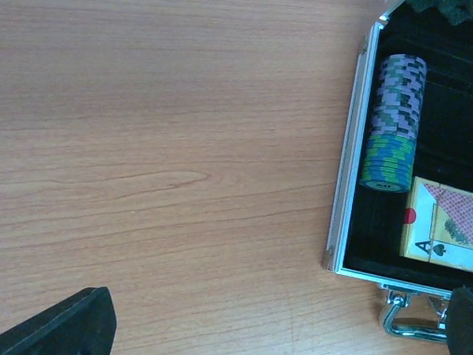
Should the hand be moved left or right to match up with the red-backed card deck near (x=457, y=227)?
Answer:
Right.
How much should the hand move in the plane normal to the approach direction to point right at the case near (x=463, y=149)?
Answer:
Right 16.5 cm, down 4.2 cm.
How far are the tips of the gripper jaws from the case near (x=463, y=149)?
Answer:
29.2 cm.
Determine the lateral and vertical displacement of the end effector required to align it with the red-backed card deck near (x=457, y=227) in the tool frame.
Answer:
Right 14.3 cm, down 8.6 cm.
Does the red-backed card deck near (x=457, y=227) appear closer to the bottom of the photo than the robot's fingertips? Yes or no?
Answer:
No.
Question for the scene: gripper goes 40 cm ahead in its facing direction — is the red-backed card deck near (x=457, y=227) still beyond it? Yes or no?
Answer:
No.
